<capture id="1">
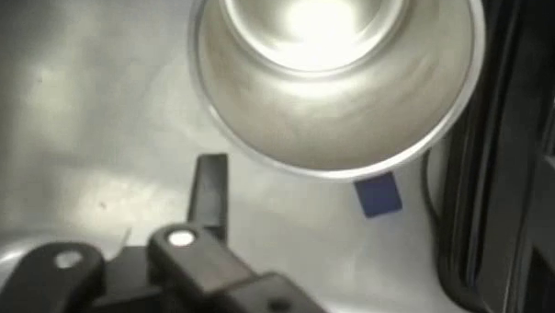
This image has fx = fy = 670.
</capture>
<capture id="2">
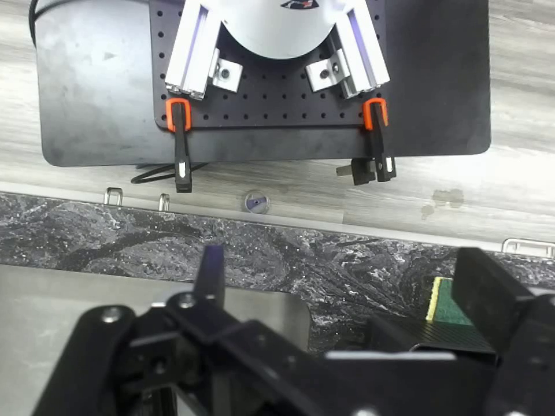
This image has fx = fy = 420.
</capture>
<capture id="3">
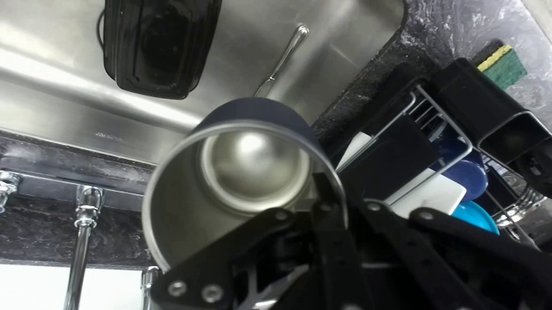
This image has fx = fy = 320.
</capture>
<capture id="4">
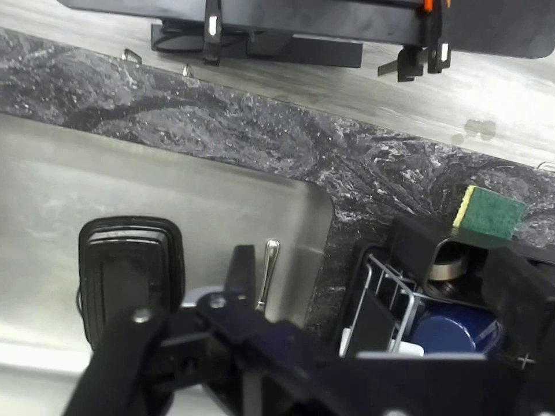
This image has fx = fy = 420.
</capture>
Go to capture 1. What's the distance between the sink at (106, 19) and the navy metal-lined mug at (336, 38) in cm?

Around 10.1 cm

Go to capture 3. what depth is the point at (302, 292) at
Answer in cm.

Around 8.6 cm

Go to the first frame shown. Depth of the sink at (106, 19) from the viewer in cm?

Around 29.0 cm

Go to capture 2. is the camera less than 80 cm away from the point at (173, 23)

Yes

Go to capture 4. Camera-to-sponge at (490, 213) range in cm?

Around 55.1 cm

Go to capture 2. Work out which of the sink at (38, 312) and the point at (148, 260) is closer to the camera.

The point at (148, 260)

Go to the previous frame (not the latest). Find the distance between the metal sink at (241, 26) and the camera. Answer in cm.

Around 49.6 cm

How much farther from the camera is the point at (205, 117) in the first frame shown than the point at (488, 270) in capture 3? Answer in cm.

21.5 cm

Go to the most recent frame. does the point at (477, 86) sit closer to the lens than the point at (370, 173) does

No

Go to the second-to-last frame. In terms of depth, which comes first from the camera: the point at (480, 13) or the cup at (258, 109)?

The cup at (258, 109)

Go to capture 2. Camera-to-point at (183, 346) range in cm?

Around 11.1 cm

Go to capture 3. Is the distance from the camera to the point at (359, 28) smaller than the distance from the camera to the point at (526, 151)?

No

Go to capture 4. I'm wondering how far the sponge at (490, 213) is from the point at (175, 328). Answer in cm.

Around 53.7 cm

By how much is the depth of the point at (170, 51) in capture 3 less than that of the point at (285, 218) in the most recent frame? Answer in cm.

20.4 cm

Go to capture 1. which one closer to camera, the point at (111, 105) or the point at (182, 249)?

The point at (182, 249)

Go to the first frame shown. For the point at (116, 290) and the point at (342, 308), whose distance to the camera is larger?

The point at (342, 308)

